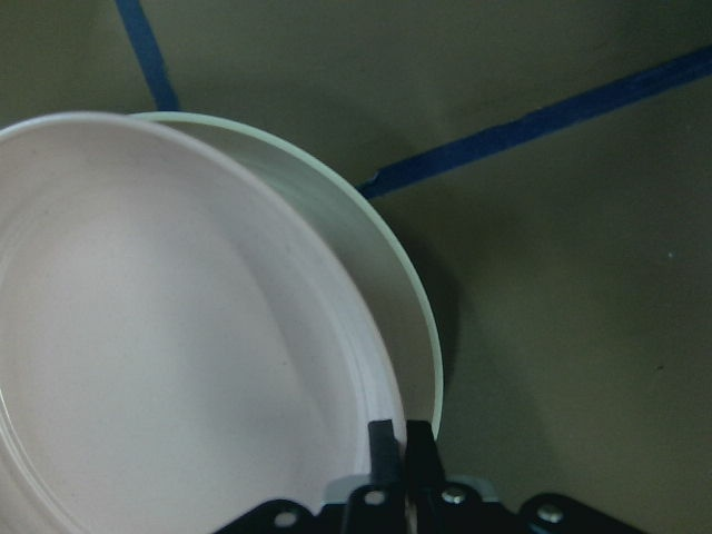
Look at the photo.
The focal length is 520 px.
**Question:** Find the depth of pixel 175,194.
**Answer:** 16.4 cm.

**Question:** How far from pixel 397,167 is pixel 622,91?
**Answer:** 8.6 cm.

**Question:** Say the depth of pixel 675,98.
**Answer:** 18.6 cm.

**Question:** Pixel 225,174 and pixel 231,404: distance?
**Answer:** 8.3 cm.

**Question:** How far away from the viewer does pixel 622,91 sit?
**Answer:** 18.7 cm.

**Question:** Order pixel 225,174 and pixel 397,167 by distance to the camera: which is closest?
**Answer:** Pixel 225,174.

**Question:** how far is it pixel 69,332 to pixel 675,98
**Answer:** 24.1 cm.

